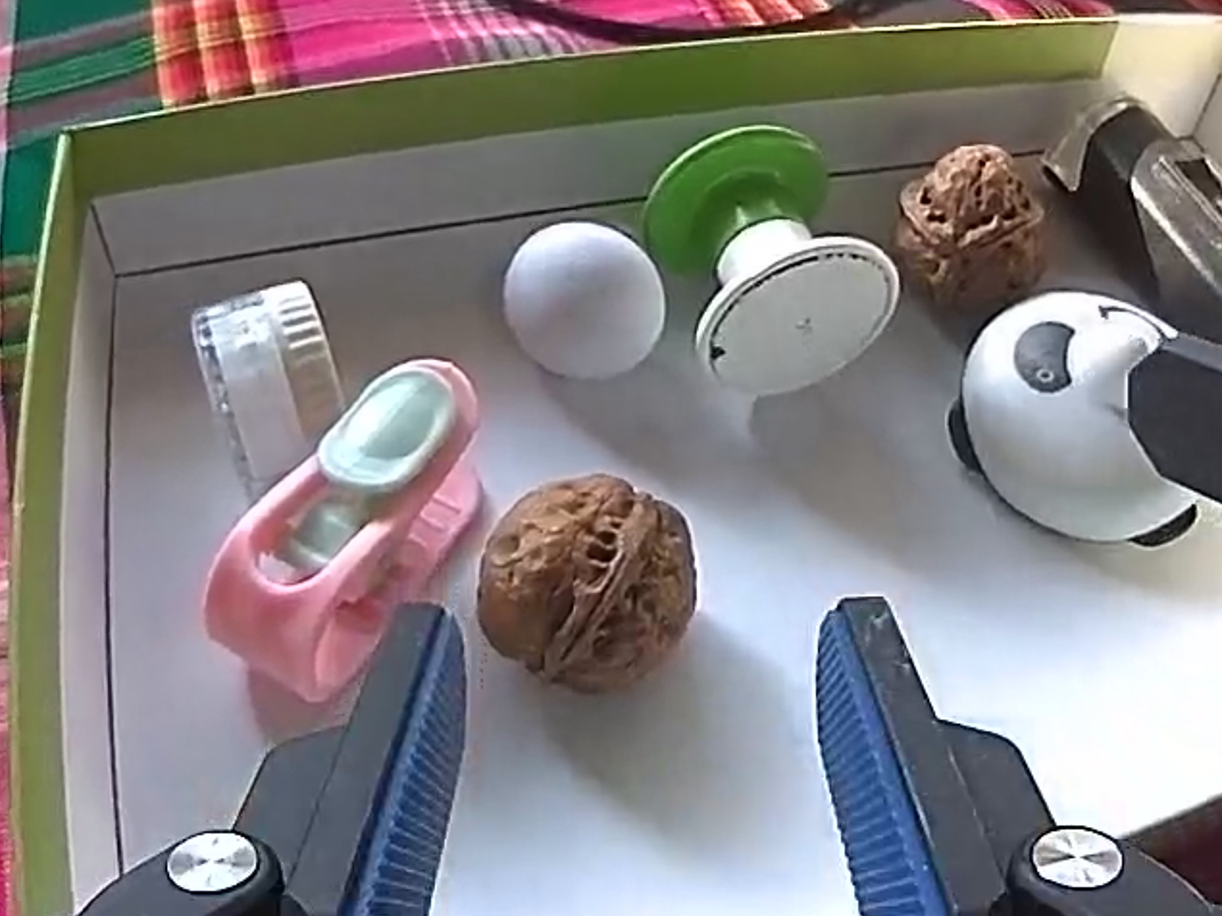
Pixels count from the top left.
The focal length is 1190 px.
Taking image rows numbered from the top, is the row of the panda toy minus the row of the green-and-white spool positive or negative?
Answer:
positive
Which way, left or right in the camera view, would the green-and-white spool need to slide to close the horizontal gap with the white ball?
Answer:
left
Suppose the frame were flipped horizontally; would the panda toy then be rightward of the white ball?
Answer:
no
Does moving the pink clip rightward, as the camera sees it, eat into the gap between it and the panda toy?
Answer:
yes
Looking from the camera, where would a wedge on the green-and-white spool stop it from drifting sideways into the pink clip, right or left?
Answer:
left
